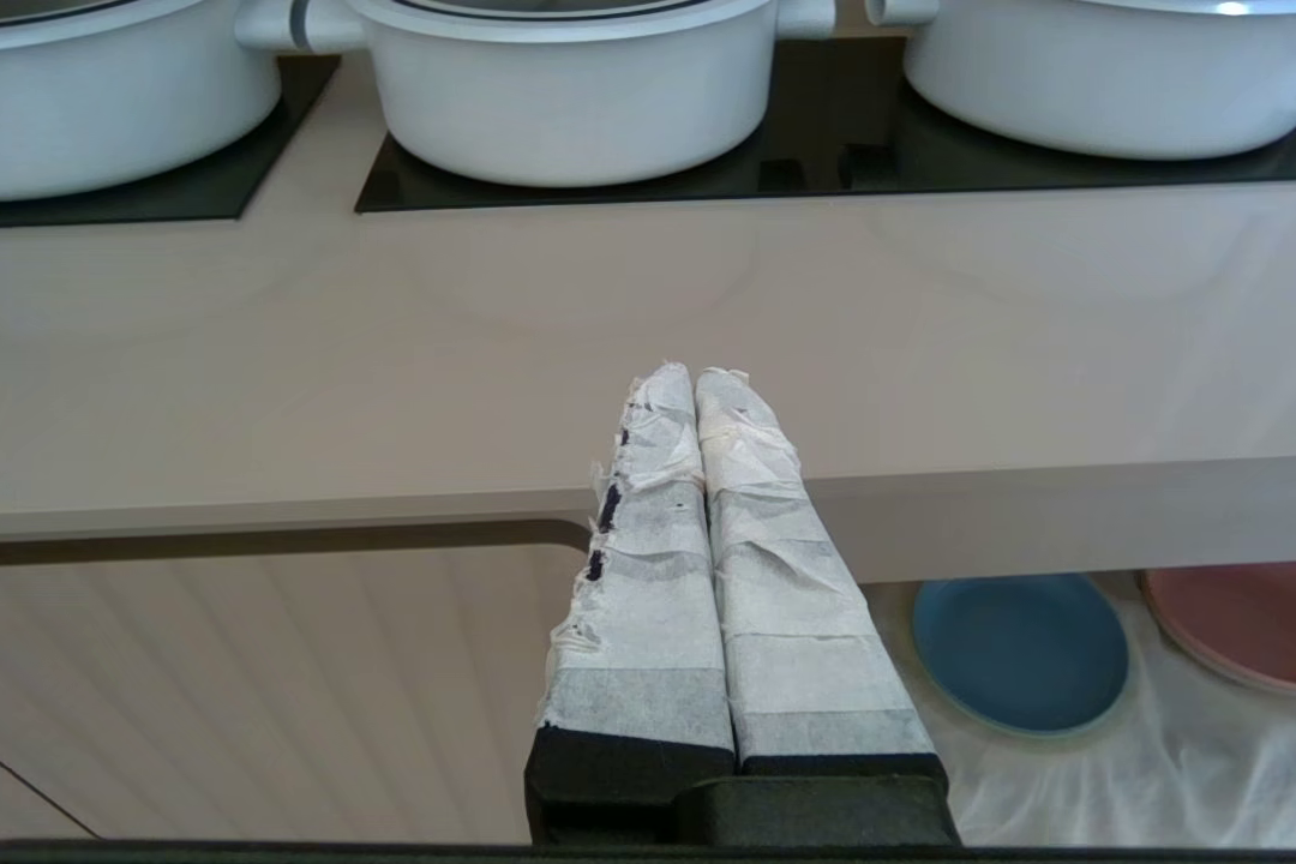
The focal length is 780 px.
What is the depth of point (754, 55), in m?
0.559
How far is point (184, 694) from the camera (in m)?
0.464
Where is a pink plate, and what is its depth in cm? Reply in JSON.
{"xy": [1264, 619], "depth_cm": 76.2}
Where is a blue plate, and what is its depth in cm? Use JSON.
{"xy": [1018, 634], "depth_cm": 76.3}
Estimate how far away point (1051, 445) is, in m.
0.372
